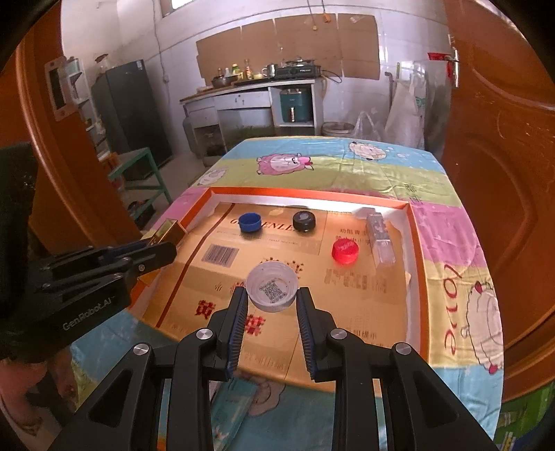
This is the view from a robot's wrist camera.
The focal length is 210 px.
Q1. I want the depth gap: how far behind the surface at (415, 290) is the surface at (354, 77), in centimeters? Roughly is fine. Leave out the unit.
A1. 120

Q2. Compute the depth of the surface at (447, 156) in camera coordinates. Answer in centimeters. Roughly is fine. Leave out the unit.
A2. 65

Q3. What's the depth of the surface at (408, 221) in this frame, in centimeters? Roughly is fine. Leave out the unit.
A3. 23

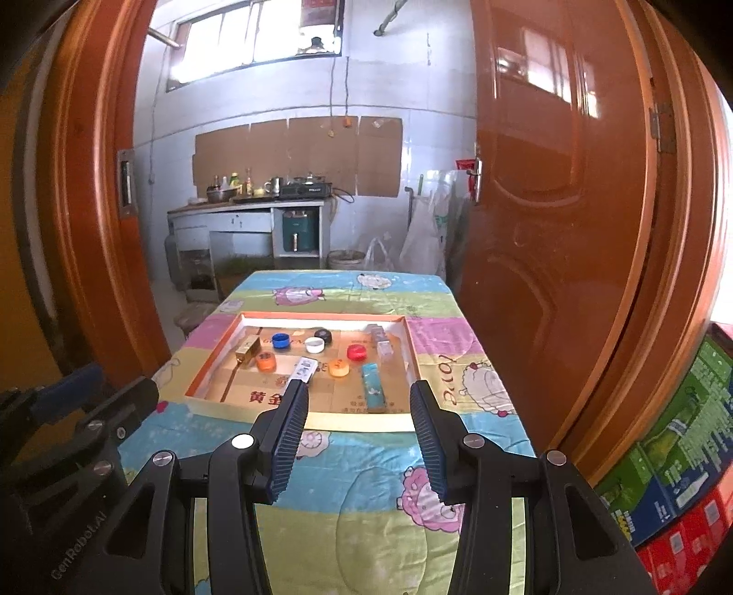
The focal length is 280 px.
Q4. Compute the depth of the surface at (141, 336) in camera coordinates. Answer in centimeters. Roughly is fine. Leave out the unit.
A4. 34

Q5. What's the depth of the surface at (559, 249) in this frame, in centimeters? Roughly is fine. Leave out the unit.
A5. 54

